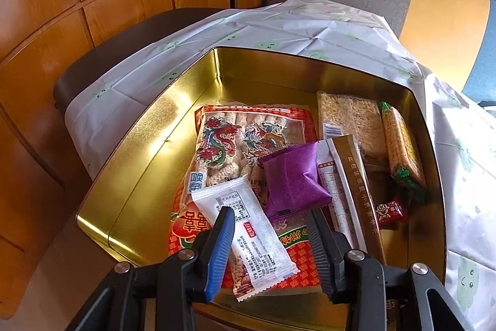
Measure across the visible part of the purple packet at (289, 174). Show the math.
Physical size ≈ 5.6 cm
Endpoints: (283, 149), (300, 213)
Size in pixels = √((300 − 283)² + (213 − 149)²) = 66 px
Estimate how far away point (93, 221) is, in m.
0.137
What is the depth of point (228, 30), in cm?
44.7
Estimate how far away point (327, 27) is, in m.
0.465
